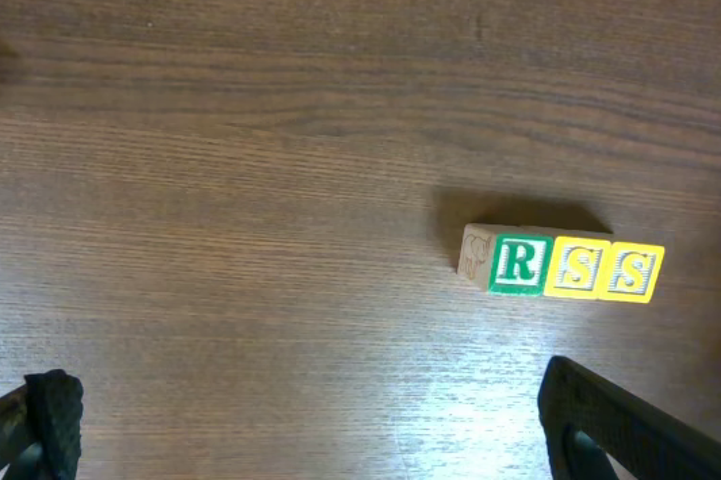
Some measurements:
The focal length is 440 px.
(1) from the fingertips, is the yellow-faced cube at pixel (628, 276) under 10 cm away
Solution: no
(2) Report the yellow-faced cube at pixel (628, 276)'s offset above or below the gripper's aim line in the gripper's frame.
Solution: 4.2 cm down
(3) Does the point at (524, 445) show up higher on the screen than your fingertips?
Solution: no
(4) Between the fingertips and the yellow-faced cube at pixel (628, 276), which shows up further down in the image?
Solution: the fingertips
